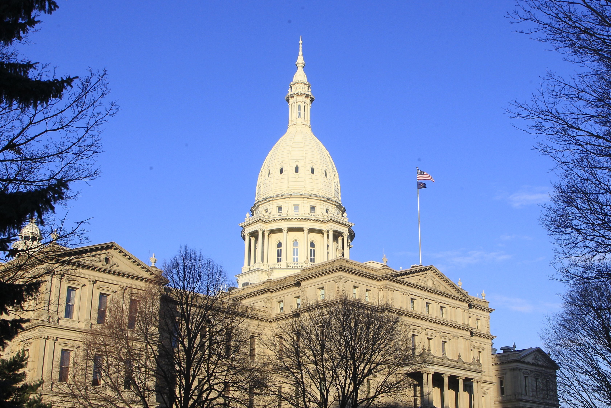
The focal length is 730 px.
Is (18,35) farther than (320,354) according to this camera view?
No

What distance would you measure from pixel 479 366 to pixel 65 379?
40.0m

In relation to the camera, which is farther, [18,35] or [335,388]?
[335,388]

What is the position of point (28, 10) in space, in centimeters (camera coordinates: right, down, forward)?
(-511, -357, 1390)

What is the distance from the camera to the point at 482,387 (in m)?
76.2

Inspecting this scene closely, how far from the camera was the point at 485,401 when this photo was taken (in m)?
76.6

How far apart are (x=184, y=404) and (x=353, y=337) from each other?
12294 millimetres

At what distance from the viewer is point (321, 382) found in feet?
154

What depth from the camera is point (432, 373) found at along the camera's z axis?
219ft

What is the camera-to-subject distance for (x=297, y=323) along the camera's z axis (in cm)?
5105

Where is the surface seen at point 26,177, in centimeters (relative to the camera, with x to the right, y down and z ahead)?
(-637, -58, 1699)

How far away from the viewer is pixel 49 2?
1415cm

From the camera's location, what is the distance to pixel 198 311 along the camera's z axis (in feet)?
142

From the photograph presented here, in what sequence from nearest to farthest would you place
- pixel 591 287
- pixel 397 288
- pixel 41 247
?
pixel 41 247 < pixel 591 287 < pixel 397 288

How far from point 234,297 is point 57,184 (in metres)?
53.5

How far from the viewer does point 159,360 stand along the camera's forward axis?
42.7 metres

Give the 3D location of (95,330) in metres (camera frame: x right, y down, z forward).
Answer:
(-16.08, 9.67, 56.16)

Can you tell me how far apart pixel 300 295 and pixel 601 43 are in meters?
58.0

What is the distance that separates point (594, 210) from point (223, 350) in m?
29.9

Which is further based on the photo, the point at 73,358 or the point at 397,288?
the point at 397,288

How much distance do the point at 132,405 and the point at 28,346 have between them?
39.7ft

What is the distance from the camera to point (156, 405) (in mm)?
54104

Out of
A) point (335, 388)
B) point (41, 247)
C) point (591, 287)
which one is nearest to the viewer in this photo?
point (41, 247)
